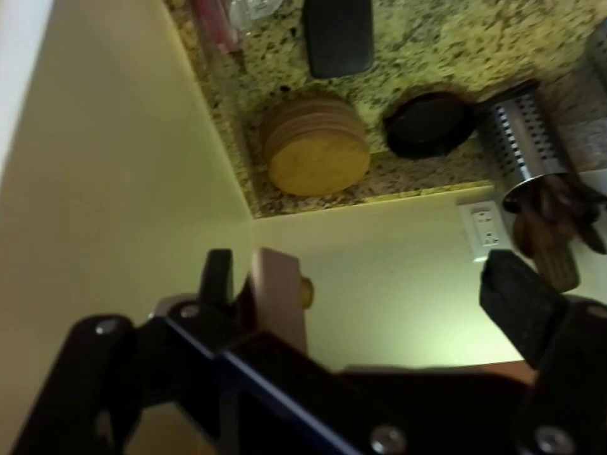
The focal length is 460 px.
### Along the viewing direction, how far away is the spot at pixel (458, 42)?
71.3 centimetres

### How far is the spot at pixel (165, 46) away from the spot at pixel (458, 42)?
44.4 centimetres

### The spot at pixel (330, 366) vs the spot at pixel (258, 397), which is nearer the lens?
the spot at pixel (258, 397)

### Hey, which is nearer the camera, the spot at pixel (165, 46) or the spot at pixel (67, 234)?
the spot at pixel (67, 234)

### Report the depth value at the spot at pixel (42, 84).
25.0 centimetres

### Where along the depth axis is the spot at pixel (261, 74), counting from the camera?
72.0 centimetres

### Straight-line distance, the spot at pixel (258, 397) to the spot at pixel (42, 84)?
24.0 centimetres

